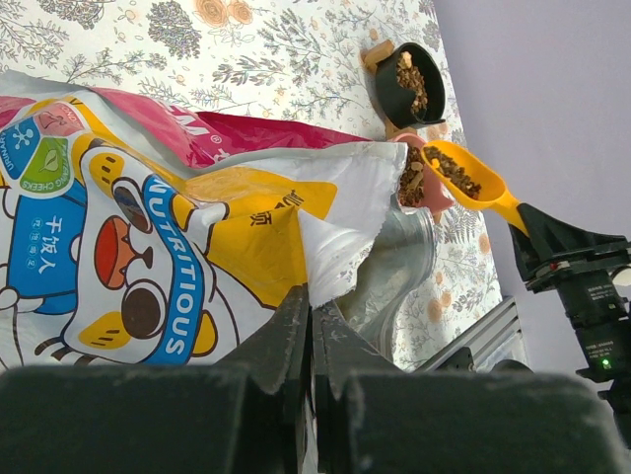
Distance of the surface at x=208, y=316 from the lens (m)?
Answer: 0.161m
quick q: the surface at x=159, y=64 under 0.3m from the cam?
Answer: nope
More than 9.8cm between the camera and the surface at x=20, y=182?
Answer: yep
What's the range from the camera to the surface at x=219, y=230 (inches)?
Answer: 6.2in
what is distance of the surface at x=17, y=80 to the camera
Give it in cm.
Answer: 32.8cm
